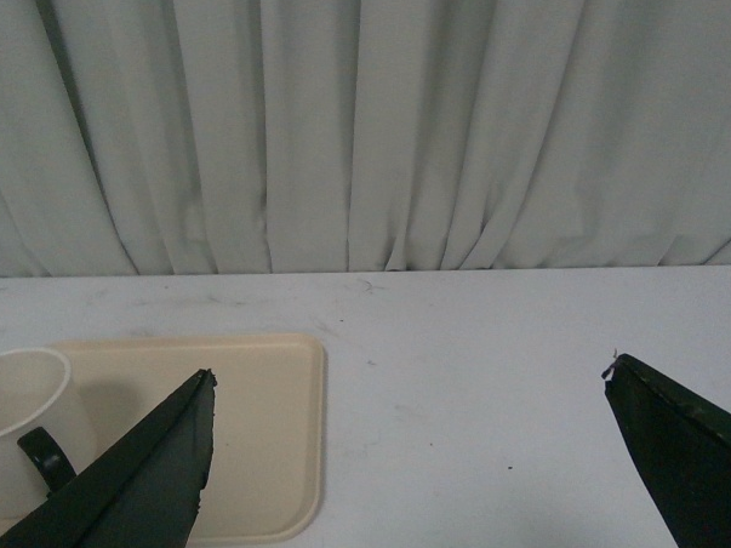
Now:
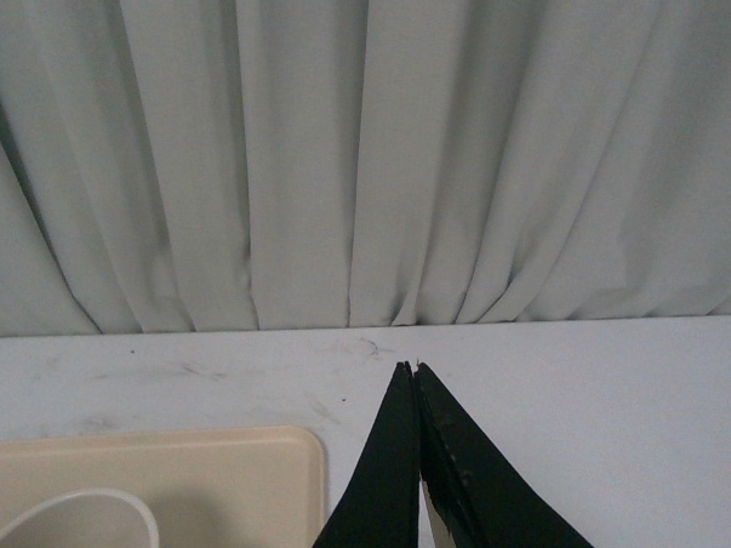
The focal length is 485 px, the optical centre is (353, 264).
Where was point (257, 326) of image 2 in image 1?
[270, 269]
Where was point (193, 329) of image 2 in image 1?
[216, 271]
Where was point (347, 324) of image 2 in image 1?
[347, 268]
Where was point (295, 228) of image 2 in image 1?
[303, 178]
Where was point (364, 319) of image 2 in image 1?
[361, 262]
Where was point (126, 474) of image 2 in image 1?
[166, 366]
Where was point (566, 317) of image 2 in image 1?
[534, 265]
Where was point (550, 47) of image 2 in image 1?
[503, 26]
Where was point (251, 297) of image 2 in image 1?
[266, 241]
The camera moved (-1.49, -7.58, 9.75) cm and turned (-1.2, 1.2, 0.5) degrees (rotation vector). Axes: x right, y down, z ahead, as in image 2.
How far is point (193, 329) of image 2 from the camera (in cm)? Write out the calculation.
In image 1: (216, 271)
Lens distortion: small
With the camera's turn undone = (216, 271) rotated by (1.2, -1.2, -0.5) degrees = (205, 262)
Disparity in y = 262 - 329 = -67 px
Pixels from centre = 262 - 264 = -2 px
Depth = (focal length * move down - pixels from centre * move ahead) / disparity = (485 * (-7.58) - (-2) * 9.75) / (-67) = (-3676.3 - (-19.5)) / (-67) = -3656.8 / (-67) = 54.6 cm
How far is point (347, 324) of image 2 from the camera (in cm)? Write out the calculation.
In image 1: (347, 268)
Lens distortion: small
With the camera's turn undone = (347, 268) rotated by (1.2, -1.2, -0.5) degrees = (337, 258)
Disparity in y = 258 - 324 = -66 px
Pixels from centre = 258 - 264 = -6 px
Depth = (focal length * move down - pixels from centre * move ahead) / disparity = (485 * (-7.58) - (-6) * 9.75) / (-66) = (-3676.3 - (-58.5)) / (-66) = -3617.8 / (-66) = 54.8 cm
